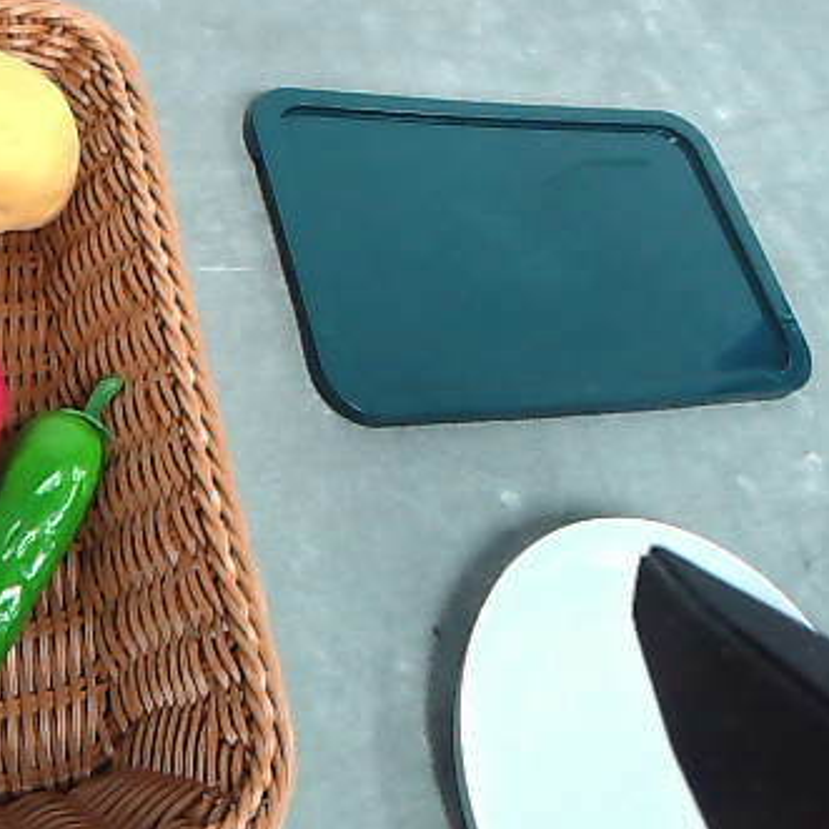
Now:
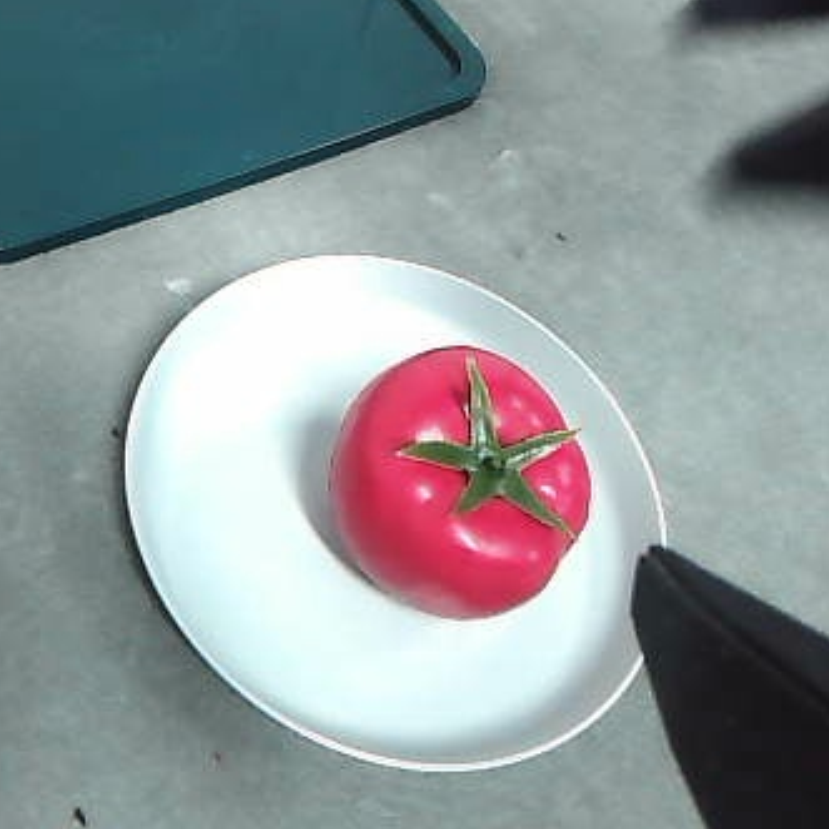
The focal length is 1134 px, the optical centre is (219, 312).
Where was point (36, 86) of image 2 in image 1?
[420, 256]
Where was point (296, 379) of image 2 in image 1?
[602, 631]
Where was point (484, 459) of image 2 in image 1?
hidden
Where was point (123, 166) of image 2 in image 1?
[483, 362]
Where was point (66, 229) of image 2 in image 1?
[429, 413]
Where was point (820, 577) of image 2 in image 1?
out of view
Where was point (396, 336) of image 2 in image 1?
hidden
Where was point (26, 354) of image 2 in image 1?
[372, 525]
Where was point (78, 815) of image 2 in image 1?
out of view
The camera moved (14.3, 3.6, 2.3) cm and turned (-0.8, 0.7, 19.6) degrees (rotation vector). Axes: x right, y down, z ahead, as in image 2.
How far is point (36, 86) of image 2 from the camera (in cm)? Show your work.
In image 1: (420, 256)
Lens distortion: small
Without the rotation = (420, 256) rotated by (0.8, -0.7, -19.6) degrees = (373, 179)
Parallax in x = 373 - 36 = 337 px
Pixels from centre = 373 - 219 = 154 px
Depth = (focal length × move right - pixels from centre × move ahead) / parallax = (1134 × 14.3 - 154 × 2.3) / 337 = (16216.2 - 354.2) / 337 = 15862 / 337 = 47.1 cm
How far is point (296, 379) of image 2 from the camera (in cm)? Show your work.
In image 1: (602, 631)
Lens distortion: small
Without the rotation = (602, 631) rotated by (0.8, -0.7, -19.6) degrees = (667, 470)
Parallax in x = 667 - 296 = 371 px
Pixels from centre = 667 - 219 = 448 px
Depth = (focal length × move right - pixels from centre × move ahead) / parallax = (1134 × 14.3 - 448 × 2.3) / 371 = (16216.2 - 1030.4) / 371 = 15185.8 / 371 = 40.9 cm
